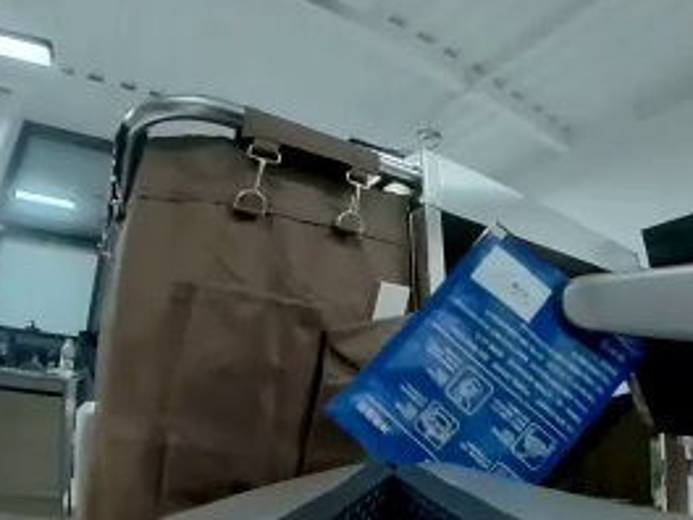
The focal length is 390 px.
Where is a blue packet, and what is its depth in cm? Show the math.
Location: (486, 382)
Edges: (416, 317), (566, 453)
Size in pixels = sqrt((566 - 416)^2 + (453 - 317)^2) = 202 px
Physical size: about 9.3 cm
Depth = focal length * physical size / size in pixels = 390 * 9.3 / 202 = 18.0 cm
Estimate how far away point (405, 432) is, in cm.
17.0
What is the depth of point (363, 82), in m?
2.845
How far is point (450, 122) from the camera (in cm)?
332.0
